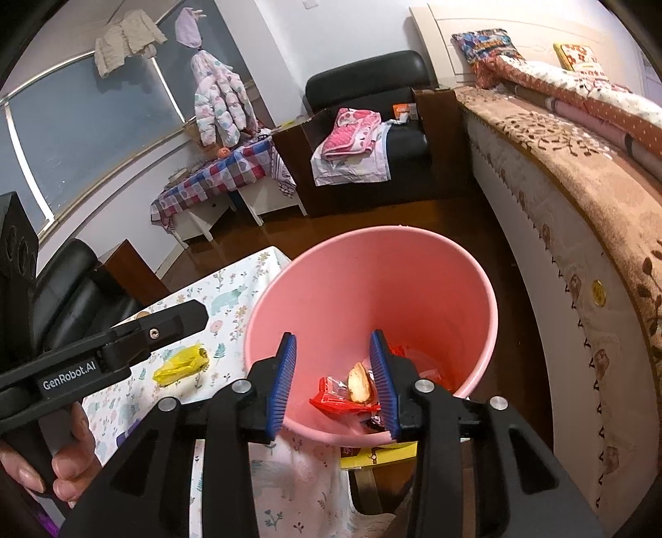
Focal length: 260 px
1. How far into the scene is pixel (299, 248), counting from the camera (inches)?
52.2 inches
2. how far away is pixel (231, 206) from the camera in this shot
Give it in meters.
2.127 meters
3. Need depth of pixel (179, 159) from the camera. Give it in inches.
75.7 inches
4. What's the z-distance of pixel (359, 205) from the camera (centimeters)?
132.1 centimeters
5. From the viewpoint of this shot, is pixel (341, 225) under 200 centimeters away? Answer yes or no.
yes
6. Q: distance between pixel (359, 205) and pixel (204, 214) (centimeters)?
126.9 centimeters
